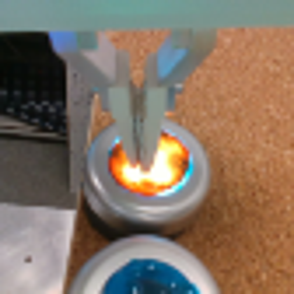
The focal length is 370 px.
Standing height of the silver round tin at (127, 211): 4.1 cm.
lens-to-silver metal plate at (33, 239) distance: 64.6 cm.
